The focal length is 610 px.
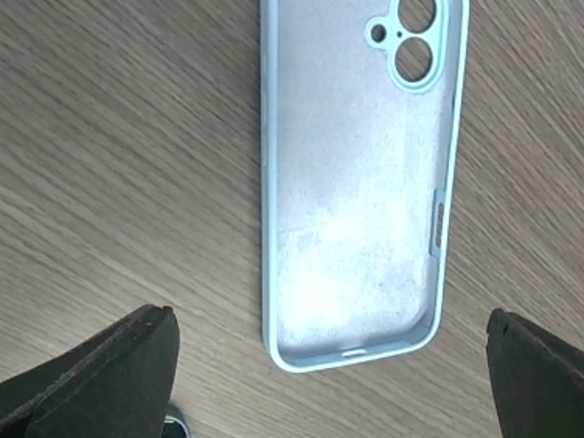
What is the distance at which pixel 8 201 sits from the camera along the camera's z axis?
196 millimetres

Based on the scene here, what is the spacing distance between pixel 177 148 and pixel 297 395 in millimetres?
114

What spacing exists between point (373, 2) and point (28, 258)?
0.472ft

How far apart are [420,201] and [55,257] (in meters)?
0.14

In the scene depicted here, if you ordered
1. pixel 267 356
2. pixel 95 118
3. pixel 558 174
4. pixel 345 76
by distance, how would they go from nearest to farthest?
pixel 95 118 < pixel 345 76 < pixel 267 356 < pixel 558 174

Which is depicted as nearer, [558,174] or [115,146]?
[115,146]

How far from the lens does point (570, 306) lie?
0.971 feet

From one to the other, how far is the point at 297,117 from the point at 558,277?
159 millimetres

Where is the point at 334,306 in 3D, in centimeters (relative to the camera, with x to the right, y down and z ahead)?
(1.7, 3.5, 24.3)

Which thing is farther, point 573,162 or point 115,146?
point 573,162

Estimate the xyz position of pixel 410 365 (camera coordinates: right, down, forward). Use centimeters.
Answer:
(5.4, 6.6, 27.0)

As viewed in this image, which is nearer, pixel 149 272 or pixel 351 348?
pixel 149 272

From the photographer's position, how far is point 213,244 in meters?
0.22

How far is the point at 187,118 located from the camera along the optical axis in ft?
0.68

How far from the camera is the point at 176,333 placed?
0.500 feet

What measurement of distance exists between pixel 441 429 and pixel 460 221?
10.6cm

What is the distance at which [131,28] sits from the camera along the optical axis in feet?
0.64

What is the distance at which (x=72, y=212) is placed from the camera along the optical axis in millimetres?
203

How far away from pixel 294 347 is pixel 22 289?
100 mm

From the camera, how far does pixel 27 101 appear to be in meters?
0.19

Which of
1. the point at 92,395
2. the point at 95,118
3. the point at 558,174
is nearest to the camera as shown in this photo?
the point at 92,395

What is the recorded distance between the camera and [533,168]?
26.3 cm

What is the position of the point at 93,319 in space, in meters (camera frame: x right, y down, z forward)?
(-0.068, 0.035, 0.215)
